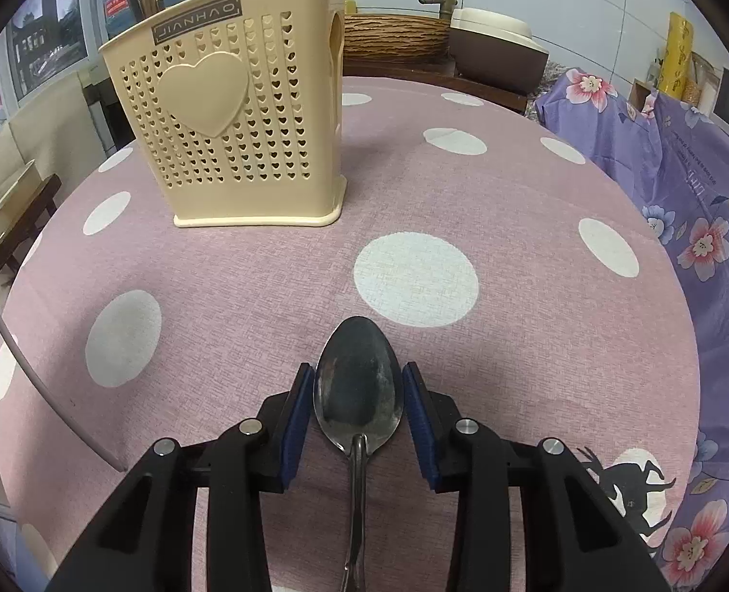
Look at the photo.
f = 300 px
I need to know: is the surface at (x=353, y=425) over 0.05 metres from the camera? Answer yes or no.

yes

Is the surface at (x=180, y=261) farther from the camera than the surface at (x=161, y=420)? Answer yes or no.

yes

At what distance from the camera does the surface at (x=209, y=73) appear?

about 0.101 metres

